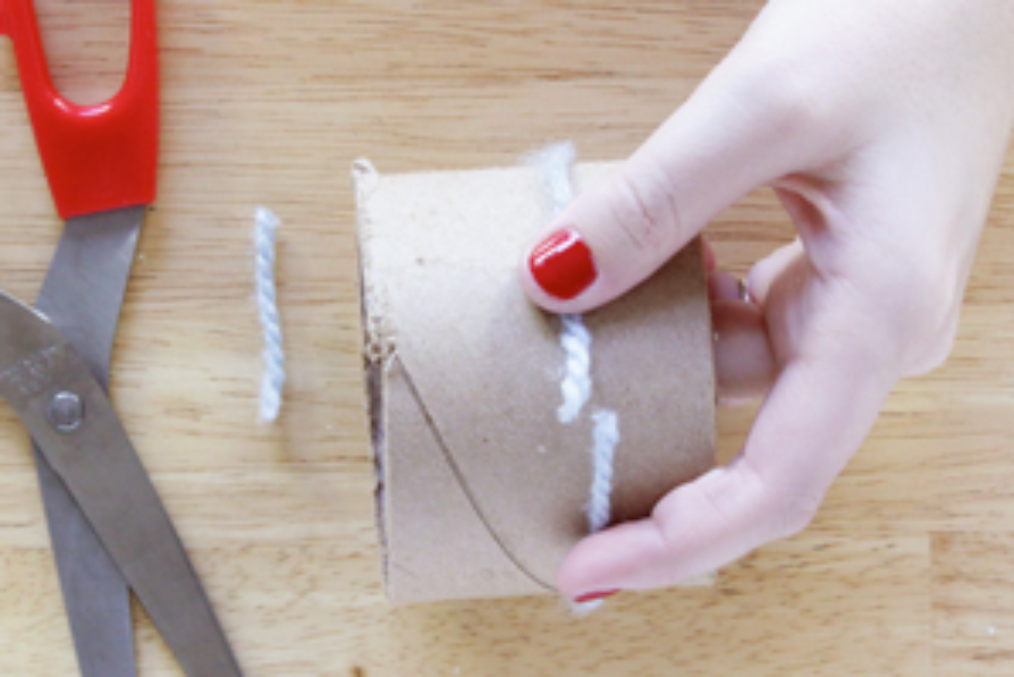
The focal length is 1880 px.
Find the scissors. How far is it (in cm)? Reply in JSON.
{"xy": [32, 338], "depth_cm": 37.1}
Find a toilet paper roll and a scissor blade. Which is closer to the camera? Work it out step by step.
Toilet paper roll: at (508, 386), depth ≈ 32.5 cm
Scissor blade: at (73, 542), depth ≈ 37.7 cm
Comparison: 32.5 < 37.7
Closer to the camera: toilet paper roll
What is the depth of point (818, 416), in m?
0.33
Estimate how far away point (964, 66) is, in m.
0.33
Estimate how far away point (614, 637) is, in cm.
38.8
